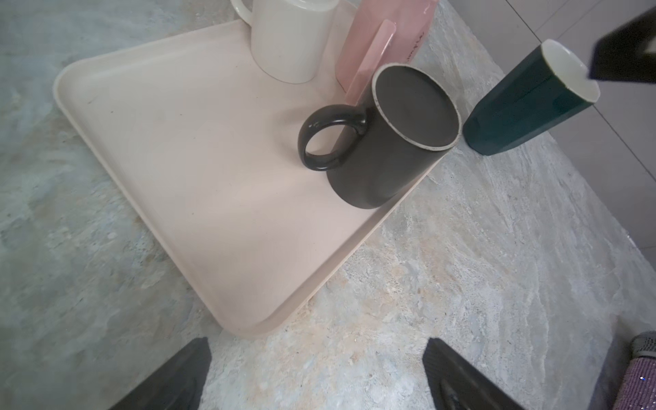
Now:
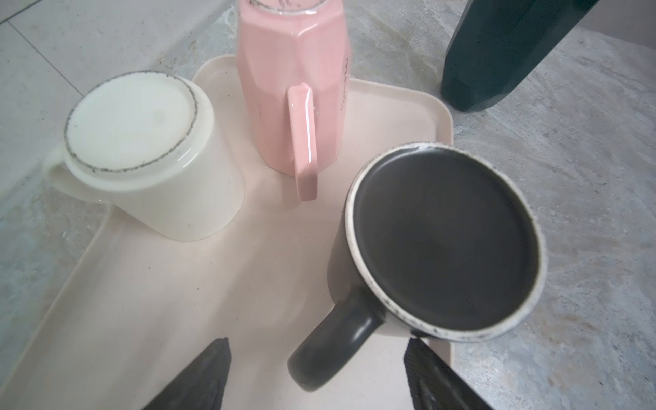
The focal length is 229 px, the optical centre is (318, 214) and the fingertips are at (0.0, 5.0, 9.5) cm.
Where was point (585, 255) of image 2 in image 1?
[484, 261]
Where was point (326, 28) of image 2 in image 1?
[421, 1]
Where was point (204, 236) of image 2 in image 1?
[276, 77]
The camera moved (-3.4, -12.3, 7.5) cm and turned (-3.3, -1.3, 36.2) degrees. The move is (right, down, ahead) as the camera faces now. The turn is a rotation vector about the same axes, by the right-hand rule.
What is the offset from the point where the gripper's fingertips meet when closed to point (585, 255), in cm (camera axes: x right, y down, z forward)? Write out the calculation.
In image 1: (484, 261)
Lens distortion: small
With the camera's turn undone = (484, 261) rotated by (3.3, 1.3, -36.2) degrees = (484, 139)
Shift in y = 139 − 255 = -116 px
Pixels from centre = 139 − 214 = -75 px
Depth = (focal length × move down − pixels from centre × move ahead) / shift = (229 × (-12.3) − (-75) × 7.5) / (-116) = (-2816.7 − (-562.5)) / (-116) = -2254.2 / (-116) = 19.4 cm
Right of the camera ≈ 22.8 cm
Down from the camera ≈ 3.2 cm
From the fingertips = (right, down, depth) − fingertips = (22.8, 3.2, 19.4) − (0.0, 5.0, 9.5) = (22.8, -1.8, 9.9) cm
Between the fingers? no
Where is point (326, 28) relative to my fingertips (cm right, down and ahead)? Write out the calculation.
In image 1: (421, 1)
Lens distortion: small, but non-square pixels can throw off triangulation
Depth by eye ≈ 11.8 cm
Right of the camera ≈ 0.4 cm
Down from the camera ≈ -9.0 cm
From the fingertips = (right, down, depth) − fingertips = (0.4, -9.0, 11.8) − (0.0, 5.0, 9.5) = (0.4, -14.0, 2.3) cm
Between the fingers? no
